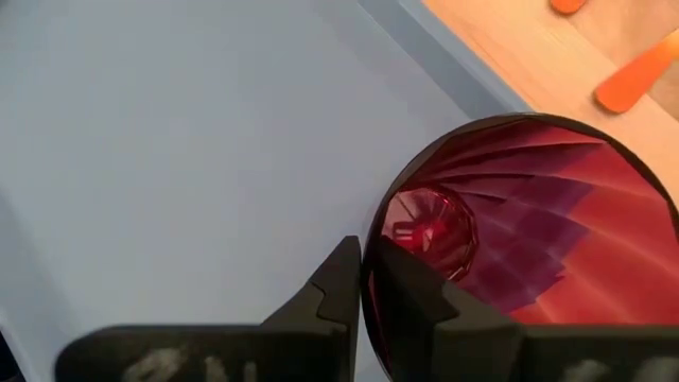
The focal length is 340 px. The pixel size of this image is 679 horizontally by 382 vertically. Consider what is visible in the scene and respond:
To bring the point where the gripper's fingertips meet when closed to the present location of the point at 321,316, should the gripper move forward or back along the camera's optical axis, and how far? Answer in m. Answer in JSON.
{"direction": "back", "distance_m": 0.050}

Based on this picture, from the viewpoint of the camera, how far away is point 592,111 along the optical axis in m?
0.200

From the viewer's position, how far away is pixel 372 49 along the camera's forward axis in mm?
225

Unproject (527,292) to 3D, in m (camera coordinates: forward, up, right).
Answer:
(0.118, -0.035, 0.064)

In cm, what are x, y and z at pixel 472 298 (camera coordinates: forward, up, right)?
(6.7, -2.1, 2.6)

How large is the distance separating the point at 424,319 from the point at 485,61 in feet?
0.653

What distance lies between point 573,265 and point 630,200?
0.026m

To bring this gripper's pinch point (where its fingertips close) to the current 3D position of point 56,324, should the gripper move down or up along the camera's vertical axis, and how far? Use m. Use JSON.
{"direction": "down", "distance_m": 0.080}

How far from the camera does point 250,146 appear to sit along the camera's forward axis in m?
0.237

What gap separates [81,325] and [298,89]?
0.234 metres

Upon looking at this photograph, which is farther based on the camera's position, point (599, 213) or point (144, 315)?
point (144, 315)

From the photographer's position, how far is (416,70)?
0.219 meters

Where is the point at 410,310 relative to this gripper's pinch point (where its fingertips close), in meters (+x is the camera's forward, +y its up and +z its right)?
(-0.038, -0.006, 0.004)

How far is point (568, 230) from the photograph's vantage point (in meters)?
0.114

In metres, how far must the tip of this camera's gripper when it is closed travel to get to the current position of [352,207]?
0.110

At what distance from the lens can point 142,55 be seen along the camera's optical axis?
0.856ft

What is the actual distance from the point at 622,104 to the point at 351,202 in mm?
164

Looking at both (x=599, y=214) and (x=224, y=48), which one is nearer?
(x=599, y=214)

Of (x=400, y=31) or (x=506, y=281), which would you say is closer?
(x=506, y=281)

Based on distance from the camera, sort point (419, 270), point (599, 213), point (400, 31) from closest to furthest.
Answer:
point (419, 270) → point (599, 213) → point (400, 31)

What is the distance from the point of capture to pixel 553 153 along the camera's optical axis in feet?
0.364

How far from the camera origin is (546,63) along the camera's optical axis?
210 mm

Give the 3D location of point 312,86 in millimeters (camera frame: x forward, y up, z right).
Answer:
(231, 69, -19)

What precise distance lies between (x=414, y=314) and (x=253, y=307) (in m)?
0.183

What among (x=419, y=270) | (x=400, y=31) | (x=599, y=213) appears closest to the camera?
(x=419, y=270)

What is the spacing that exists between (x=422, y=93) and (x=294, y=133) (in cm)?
8.6

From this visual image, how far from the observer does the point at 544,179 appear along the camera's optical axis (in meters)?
0.115
